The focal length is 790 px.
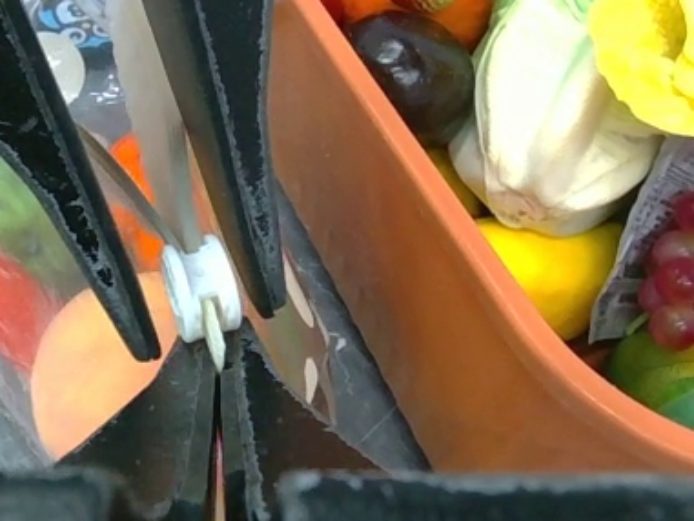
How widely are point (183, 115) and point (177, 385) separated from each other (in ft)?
0.16

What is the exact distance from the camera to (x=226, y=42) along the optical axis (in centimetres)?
10.9

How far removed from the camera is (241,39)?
0.358 feet

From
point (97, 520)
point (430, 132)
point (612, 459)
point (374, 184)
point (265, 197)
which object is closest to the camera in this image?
point (97, 520)

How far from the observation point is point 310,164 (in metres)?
0.37

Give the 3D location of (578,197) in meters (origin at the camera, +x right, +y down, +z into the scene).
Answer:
(0.086, -0.024, 0.313)

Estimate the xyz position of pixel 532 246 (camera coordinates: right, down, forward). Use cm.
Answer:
(7.4, -0.6, 33.7)

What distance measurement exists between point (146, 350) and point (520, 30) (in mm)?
250

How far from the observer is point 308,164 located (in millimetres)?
372

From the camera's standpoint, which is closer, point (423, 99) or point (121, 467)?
point (121, 467)

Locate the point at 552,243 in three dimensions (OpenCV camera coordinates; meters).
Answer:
(0.083, -0.007, 0.339)

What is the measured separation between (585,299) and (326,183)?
12.0 centimetres

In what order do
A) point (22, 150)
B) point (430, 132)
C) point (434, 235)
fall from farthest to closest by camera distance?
1. point (430, 132)
2. point (434, 235)
3. point (22, 150)

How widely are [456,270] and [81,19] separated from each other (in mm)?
351

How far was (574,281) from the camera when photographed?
342 mm

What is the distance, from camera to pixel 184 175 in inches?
5.43

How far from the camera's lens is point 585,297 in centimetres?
34.7

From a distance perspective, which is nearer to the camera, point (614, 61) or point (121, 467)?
point (121, 467)

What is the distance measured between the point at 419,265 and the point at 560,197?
62 mm

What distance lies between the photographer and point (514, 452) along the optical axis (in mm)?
291

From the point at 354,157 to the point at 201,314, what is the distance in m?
0.20

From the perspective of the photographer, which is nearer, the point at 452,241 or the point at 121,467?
the point at 121,467

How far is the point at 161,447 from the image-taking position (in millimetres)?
83
